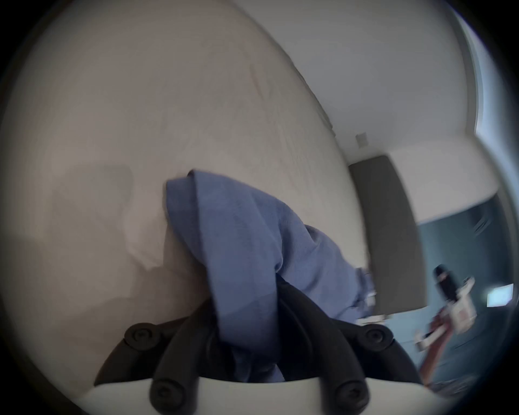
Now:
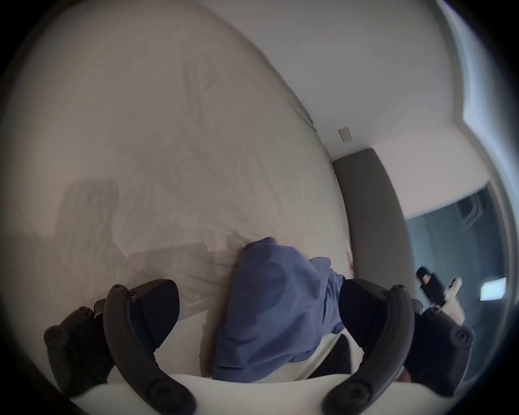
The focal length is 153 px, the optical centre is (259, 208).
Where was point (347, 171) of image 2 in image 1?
[363, 176]
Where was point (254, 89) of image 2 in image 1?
[286, 97]
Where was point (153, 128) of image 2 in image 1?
[226, 131]
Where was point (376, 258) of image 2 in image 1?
[389, 262]
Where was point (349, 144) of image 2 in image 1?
[364, 149]
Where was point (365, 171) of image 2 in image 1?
[381, 176]
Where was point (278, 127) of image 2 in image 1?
[307, 134]
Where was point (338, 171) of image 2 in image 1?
[354, 176]
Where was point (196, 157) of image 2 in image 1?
[260, 161]
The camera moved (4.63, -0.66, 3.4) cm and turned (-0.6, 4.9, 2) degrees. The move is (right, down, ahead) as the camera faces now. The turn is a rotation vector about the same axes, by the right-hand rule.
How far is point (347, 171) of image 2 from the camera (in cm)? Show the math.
Same point in image 1: (363, 176)
Lens distortion: too large to triangulate
Estimated depth ≈ 133.8 cm
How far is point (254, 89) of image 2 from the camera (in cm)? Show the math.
Same point in image 1: (286, 97)
Lens distortion: too large to triangulate
Estimated depth ≈ 32.3 cm
